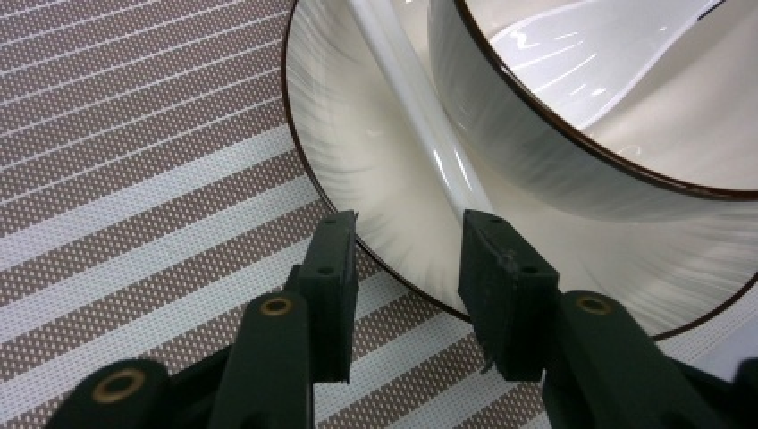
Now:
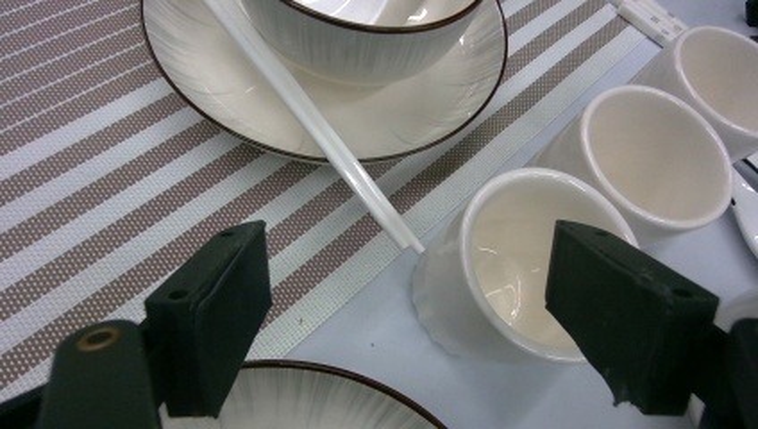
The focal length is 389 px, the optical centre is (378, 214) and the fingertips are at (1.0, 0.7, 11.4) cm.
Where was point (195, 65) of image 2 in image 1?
[335, 123]
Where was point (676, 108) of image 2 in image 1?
out of view
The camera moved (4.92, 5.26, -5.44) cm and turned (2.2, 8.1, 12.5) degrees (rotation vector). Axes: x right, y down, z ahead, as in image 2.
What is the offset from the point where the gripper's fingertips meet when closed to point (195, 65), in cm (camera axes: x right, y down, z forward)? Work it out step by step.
Match in image 1: (335, 123)
Lens distortion: small
Corrected for the turn = (335, 123) rotated by (-2.2, -8.1, -12.5) degrees = (261, 154)
Parallax in y = 154 - 65 = 89 px
Pixels from centre = 154 - 214 = -60 px
Depth = (focal length * move down - pixels from centre * move ahead) / parallax = (389 * 5.26 - (-60) * (-5.44)) / 89 = (2046.14 - 326.4) / 89 = 1719.74 / 89 = 19.3 cm
Right of the camera ≈ -9.2 cm
Down from the camera ≈ -7.5 cm
Offset = (right, down, depth) - fingertips = (-9.2, -7.5, 19.3) - (1.0, 0.7, 11.4) = (-10.2, -8.2, 7.9) cm
Between the fingers? no
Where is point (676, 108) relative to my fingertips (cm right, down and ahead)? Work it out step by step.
Match in image 1: out of view, so can't triangulate
Estimated depth ≈ 15.9 cm
Right of the camera = (x - centre x) * depth / focal length = (676 - 378) * 15.9 / 389 = 12.2 cm
Down from the camera = (y - centre y) * depth / focal length = (108 - 214) * 15.9 / 389 = -4.3 cm
Offset = (right, down, depth) - fingertips = (12.2, -4.3, 15.9) - (1.0, 0.7, 11.4) = (11.2, -5.0, 4.5) cm
Between the fingers? no
